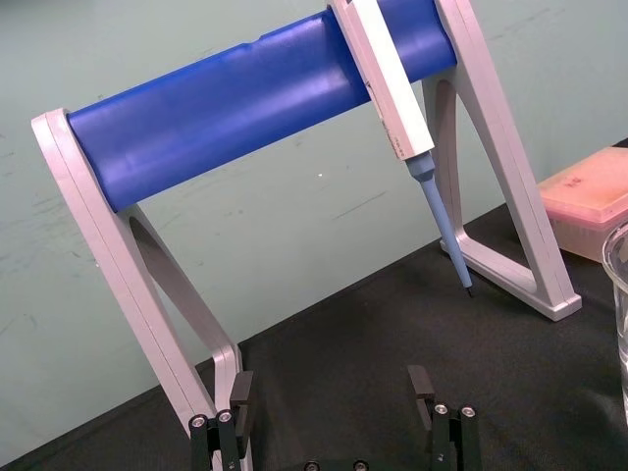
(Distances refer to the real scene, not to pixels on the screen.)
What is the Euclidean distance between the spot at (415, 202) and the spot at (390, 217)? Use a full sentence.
distance from the spot at (415, 202) to the spot at (390, 217) is roughly 5.4 centimeters
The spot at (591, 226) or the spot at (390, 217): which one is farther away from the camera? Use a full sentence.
In terms of distance to the camera, between the spot at (591, 226) and the spot at (390, 217) the larger belongs to the spot at (390, 217).
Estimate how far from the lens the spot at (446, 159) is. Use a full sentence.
The photo places the spot at (446, 159) at a depth of 33.5 centimeters.
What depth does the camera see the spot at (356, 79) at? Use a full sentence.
The camera is separated from the spot at (356, 79) by 26.5 centimeters.
